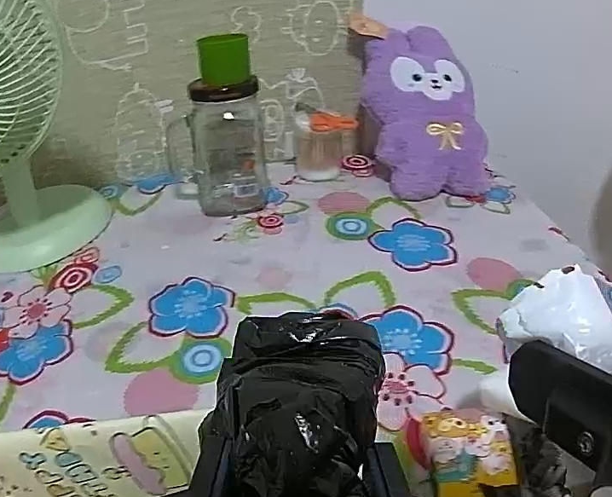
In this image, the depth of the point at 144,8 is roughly 0.562 m.
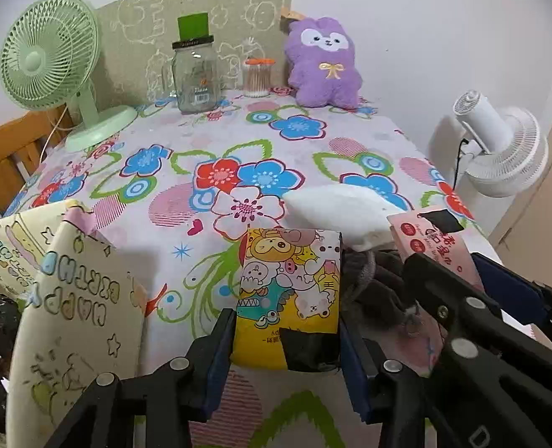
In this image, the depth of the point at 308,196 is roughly 0.175 m.
